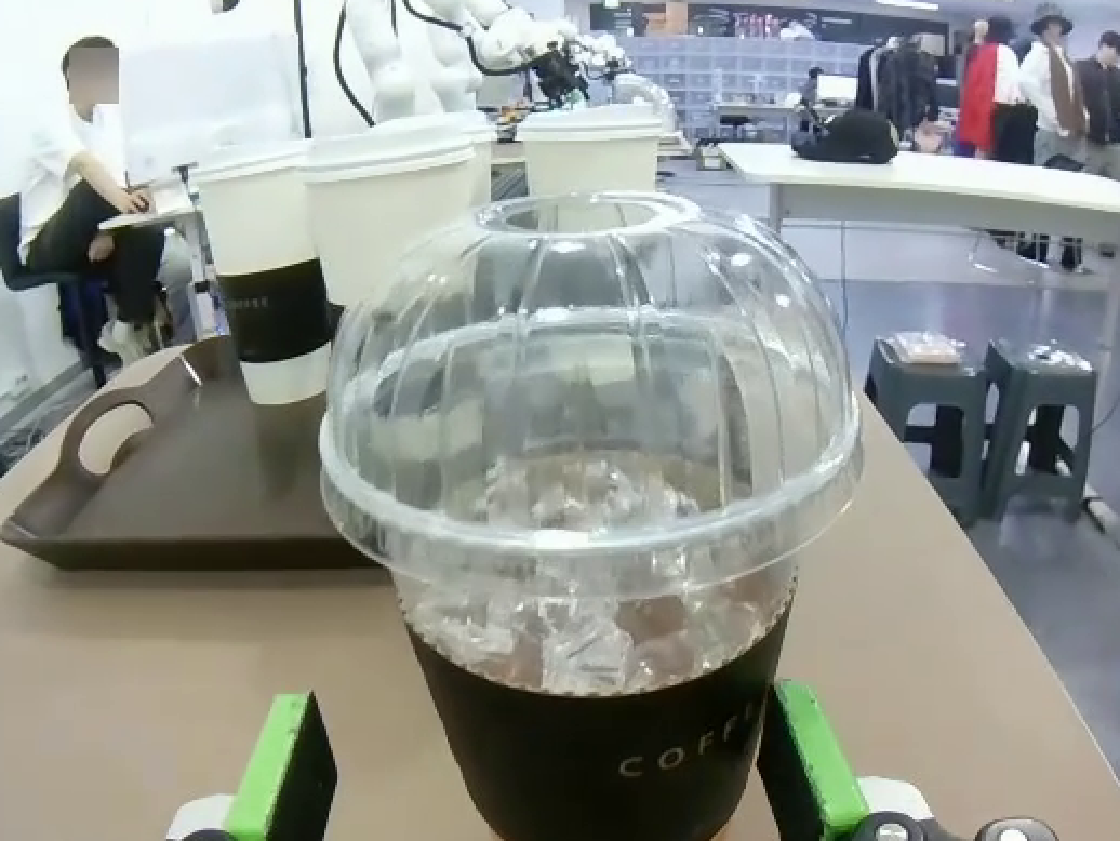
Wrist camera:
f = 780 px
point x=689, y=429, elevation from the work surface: 15.7 cm
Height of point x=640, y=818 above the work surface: 7.9 cm
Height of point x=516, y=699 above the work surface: 11.2 cm
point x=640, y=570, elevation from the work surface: 14.4 cm
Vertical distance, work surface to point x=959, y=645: 0.0 cm
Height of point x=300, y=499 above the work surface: 0.0 cm
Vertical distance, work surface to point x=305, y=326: 5.2 cm
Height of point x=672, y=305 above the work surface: 16.9 cm
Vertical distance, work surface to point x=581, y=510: 15.0 cm
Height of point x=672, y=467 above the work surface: 15.3 cm
